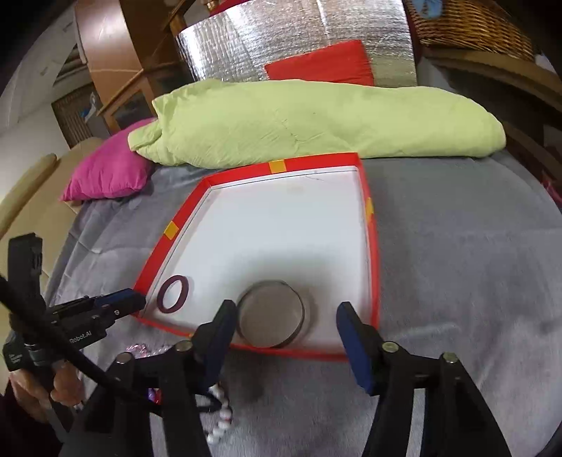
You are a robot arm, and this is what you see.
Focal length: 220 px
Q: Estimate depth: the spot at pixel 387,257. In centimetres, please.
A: 19.0 centimeters
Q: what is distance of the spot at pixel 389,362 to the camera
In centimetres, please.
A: 6.5 centimeters
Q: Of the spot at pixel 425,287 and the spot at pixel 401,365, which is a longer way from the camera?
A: The spot at pixel 425,287
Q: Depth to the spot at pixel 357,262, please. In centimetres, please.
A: 19.1 centimeters
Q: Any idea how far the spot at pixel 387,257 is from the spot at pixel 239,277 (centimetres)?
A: 14.9 centimeters
